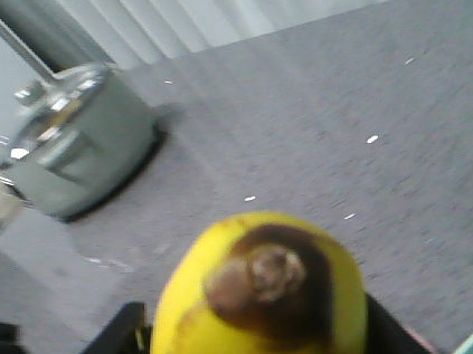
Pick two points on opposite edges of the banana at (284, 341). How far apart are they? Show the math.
Physical size ≈ 3.4 cm
Edges: (151, 341), (365, 341)
Size in the image = 365 − 151 = 214 px
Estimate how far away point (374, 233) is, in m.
0.46
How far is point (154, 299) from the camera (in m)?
0.60
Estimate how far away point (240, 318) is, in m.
0.08
